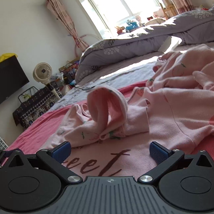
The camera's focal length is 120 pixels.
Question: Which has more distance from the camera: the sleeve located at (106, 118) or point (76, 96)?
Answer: Point (76, 96).

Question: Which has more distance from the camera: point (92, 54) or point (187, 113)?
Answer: Point (92, 54).

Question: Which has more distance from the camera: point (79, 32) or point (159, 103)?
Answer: Point (79, 32).

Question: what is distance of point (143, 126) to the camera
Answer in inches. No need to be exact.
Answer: About 7 inches.

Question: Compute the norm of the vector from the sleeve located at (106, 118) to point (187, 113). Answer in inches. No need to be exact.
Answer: About 5 inches.

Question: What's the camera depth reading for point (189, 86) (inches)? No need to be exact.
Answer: About 8 inches.

